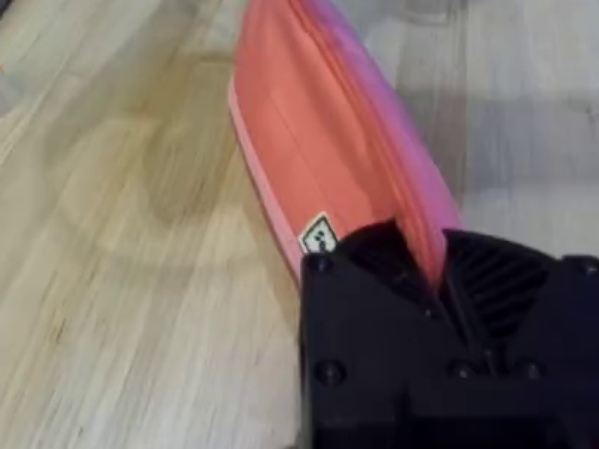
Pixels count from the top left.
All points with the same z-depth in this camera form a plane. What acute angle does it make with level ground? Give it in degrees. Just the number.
30
